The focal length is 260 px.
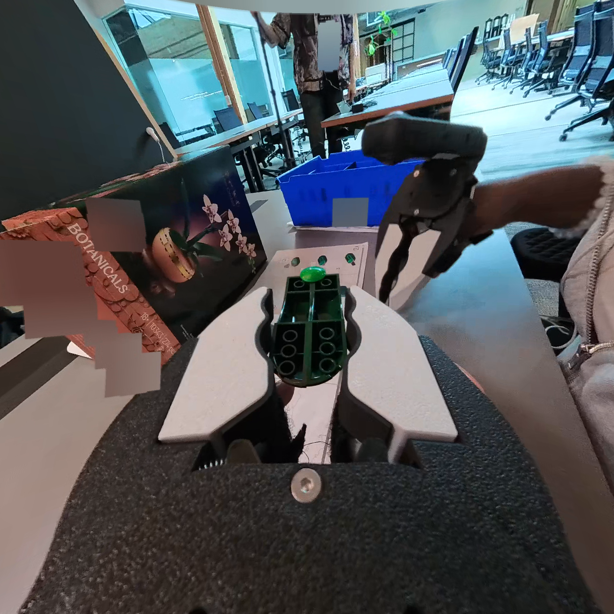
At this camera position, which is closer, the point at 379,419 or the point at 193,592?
the point at 193,592

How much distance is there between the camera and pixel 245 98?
481.0 centimetres

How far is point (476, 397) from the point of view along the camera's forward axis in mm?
71

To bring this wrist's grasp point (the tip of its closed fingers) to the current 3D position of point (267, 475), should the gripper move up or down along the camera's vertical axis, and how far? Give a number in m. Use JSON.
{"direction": "down", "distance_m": 0.042}

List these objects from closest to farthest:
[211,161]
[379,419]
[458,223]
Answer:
[379,419] → [458,223] → [211,161]

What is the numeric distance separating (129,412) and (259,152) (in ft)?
13.04

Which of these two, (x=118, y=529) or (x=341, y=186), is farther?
(x=341, y=186)

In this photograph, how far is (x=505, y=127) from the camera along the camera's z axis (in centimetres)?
337.7

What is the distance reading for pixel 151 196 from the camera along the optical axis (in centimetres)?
26.2

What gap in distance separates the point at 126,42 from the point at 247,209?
5.96 m

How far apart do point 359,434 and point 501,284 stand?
325 mm

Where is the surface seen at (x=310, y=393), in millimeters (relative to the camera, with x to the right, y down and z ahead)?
(4, 83, 246)

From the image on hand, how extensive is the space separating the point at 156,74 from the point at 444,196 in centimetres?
601.9

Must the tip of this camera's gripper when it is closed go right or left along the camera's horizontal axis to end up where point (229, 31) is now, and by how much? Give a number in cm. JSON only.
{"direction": "left", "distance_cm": 143.1}

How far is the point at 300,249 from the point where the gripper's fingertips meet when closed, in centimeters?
35.9

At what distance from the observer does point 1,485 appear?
23.8 centimetres

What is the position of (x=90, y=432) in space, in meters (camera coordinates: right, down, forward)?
(-0.222, 0.129, 0.264)

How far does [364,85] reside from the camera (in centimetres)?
434.9

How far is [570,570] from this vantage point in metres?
0.04

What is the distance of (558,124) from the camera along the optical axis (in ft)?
9.92

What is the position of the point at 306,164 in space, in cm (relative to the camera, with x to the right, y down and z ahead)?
(0.0, -32.4, 58.5)

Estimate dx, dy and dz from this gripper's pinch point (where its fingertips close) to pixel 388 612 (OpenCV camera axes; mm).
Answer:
(11, 52, -108)

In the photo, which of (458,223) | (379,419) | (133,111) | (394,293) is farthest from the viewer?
(133,111)

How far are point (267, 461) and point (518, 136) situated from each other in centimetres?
431.8

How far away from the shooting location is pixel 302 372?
104 mm

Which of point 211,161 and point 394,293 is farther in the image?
point 211,161

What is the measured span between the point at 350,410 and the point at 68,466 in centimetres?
31.2
